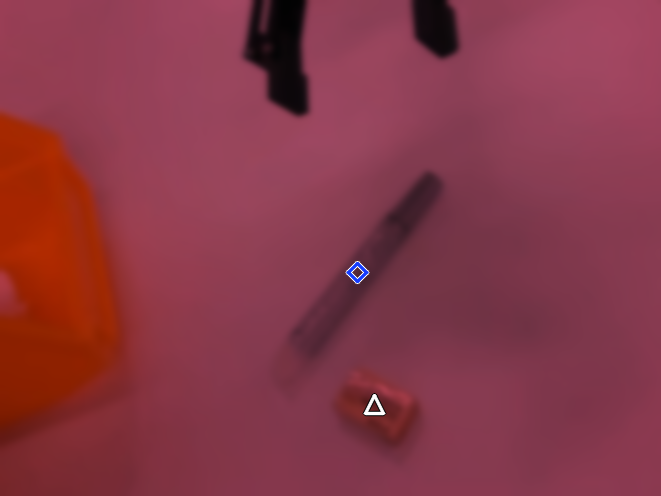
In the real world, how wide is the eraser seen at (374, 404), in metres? About 0.023 m
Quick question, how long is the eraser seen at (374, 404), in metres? About 0.035 m
